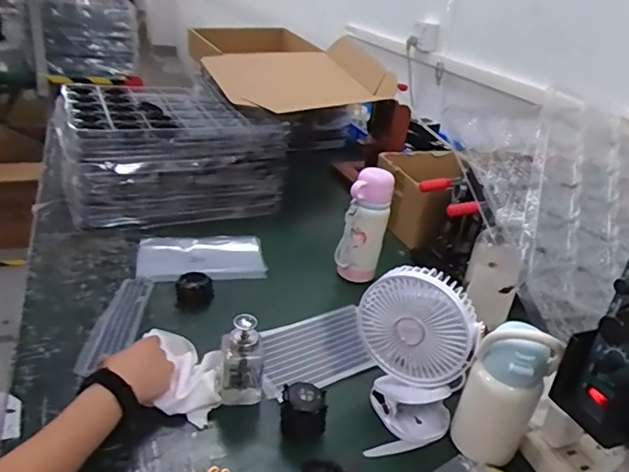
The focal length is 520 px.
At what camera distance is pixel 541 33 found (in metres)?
1.38

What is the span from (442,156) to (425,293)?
71.7 centimetres

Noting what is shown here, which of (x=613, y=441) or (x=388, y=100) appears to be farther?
(x=388, y=100)

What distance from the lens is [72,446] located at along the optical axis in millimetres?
542

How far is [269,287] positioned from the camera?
946mm

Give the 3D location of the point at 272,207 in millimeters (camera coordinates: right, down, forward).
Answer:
(-96, -66, 1192)

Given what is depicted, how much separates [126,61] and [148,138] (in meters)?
1.86

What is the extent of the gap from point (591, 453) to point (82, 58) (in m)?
2.40

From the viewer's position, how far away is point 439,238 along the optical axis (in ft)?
3.41

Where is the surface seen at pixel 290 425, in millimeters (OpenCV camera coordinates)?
(-30, 238, 655)

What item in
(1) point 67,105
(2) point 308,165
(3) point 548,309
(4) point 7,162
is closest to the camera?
(3) point 548,309

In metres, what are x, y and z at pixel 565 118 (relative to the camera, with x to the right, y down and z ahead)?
(0.410, -0.191, 0.853)

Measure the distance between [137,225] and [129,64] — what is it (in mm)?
1910

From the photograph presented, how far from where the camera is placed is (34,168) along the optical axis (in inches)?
83.32

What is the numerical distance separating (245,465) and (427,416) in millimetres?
251

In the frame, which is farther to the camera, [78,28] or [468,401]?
[78,28]

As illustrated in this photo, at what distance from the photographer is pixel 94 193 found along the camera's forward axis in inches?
40.00

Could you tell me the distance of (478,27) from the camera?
1614 mm

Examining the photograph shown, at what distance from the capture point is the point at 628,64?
1256 mm

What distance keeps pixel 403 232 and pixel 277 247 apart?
283mm

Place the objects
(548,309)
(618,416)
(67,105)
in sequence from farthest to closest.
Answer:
(67,105) → (548,309) → (618,416)

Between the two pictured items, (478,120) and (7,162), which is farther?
(7,162)

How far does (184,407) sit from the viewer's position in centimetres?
64.4
